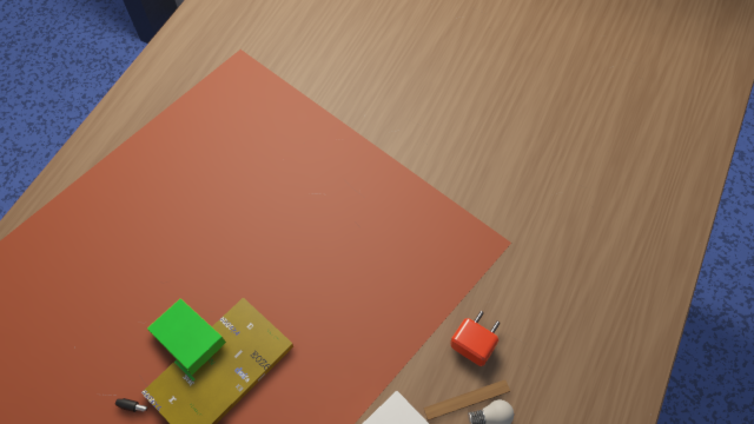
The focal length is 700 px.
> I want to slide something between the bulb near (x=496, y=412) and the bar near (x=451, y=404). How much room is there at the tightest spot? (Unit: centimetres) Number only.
0.8
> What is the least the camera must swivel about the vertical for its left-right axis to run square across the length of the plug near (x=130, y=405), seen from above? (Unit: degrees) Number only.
75
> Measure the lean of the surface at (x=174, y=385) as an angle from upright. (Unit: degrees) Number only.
90
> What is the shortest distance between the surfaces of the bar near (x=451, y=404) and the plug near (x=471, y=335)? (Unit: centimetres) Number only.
1.9
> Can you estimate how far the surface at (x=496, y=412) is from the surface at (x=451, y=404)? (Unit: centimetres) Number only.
4.6
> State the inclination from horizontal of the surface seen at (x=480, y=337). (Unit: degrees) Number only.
0
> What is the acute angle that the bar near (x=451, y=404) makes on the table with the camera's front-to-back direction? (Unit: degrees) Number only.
73
